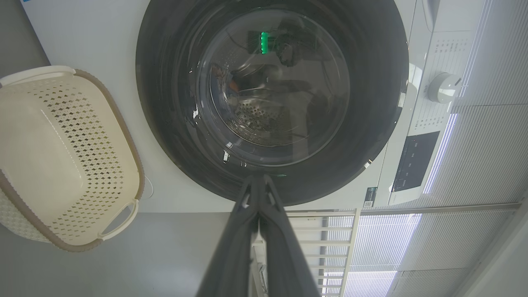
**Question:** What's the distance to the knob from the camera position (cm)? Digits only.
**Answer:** 36

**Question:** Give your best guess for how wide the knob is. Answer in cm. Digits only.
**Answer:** 5

